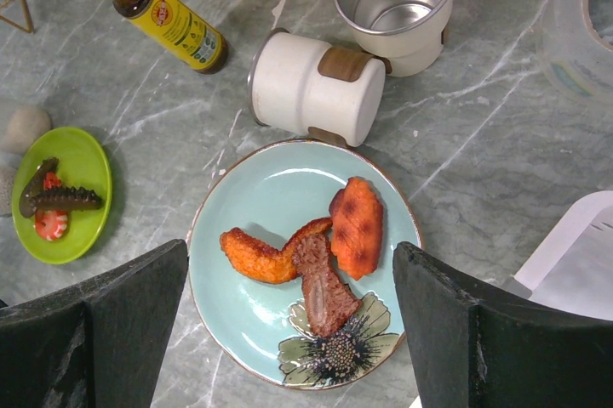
Suppose someone at the camera is told the metal cup seen at (x=413, y=44) is rightward of the white cup seen at (x=316, y=82). Were they told the truth?
A. yes
B. no
Answer: A
If you faced the camera, which of your ears, left or right, would be farther from the metal cup seen at (x=413, y=44)?
A. right
B. left
Answer: A
